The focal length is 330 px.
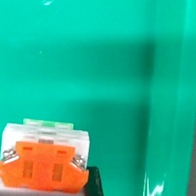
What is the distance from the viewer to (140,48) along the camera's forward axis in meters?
0.249

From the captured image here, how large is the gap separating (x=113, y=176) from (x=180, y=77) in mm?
103

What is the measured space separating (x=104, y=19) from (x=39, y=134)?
0.127 meters

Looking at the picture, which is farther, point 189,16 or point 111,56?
point 111,56

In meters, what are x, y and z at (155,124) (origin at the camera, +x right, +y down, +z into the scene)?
(0.043, 0.020, 0.262)

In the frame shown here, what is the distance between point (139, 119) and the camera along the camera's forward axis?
267 mm

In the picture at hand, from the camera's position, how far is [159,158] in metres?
0.262

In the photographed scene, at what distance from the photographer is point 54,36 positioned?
239 millimetres

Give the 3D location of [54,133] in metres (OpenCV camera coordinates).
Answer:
(-0.019, 0.015, 0.145)

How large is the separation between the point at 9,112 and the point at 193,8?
15.3 centimetres

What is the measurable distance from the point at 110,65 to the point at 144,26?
38 millimetres

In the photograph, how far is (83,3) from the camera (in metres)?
0.234

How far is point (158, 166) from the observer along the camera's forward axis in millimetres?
266

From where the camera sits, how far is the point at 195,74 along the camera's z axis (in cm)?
23.1

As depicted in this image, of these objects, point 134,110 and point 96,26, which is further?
point 134,110

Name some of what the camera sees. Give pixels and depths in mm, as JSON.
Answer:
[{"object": "white button", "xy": [42, 162], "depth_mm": 131}, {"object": "green tray", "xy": [3, 37], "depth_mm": 235}]

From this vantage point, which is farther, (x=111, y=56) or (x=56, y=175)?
(x=111, y=56)

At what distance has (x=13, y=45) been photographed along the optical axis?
238 millimetres
